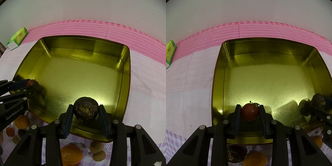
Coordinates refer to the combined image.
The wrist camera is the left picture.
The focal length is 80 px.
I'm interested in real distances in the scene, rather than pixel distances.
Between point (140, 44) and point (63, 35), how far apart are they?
24.4 cm

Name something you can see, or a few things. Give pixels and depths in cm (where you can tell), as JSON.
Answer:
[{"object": "dark wrinkled round fruit", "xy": [86, 110], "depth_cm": 10.2}, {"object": "orange mandarin", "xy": [71, 155]}]

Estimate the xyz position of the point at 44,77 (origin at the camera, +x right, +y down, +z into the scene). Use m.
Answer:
(-0.098, -0.015, 0.182)

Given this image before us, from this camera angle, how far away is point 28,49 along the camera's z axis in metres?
0.252

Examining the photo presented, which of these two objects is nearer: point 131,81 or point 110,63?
point 131,81

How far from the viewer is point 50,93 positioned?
163 mm

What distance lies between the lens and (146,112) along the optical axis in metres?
0.120

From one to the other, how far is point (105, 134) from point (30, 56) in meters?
0.236

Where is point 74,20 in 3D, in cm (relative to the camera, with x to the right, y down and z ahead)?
(-4.5, -30.2, 28.8)

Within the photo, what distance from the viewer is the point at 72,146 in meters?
0.102

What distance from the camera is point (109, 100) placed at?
142 mm

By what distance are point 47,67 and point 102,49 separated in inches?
5.82

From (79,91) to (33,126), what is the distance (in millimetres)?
110

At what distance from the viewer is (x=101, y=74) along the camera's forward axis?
0.167 meters

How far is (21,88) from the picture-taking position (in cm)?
11.2

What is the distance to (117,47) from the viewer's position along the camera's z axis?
0.471ft

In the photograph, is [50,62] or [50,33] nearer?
[50,62]
